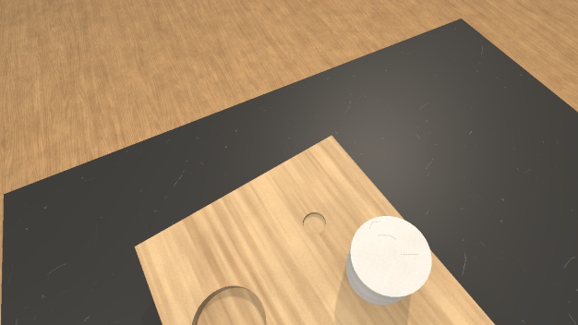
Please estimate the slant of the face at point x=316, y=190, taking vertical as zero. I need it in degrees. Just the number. 90
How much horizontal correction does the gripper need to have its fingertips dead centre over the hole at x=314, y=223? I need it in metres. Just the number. 0.06
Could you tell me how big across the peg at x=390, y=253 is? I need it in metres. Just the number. 0.04
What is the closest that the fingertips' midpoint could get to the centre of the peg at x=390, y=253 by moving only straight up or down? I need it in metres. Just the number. 0.04
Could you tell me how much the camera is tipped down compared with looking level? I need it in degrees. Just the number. 58
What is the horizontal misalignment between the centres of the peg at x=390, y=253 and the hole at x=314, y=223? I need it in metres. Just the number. 0.05
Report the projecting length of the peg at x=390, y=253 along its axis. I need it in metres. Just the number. 0.03
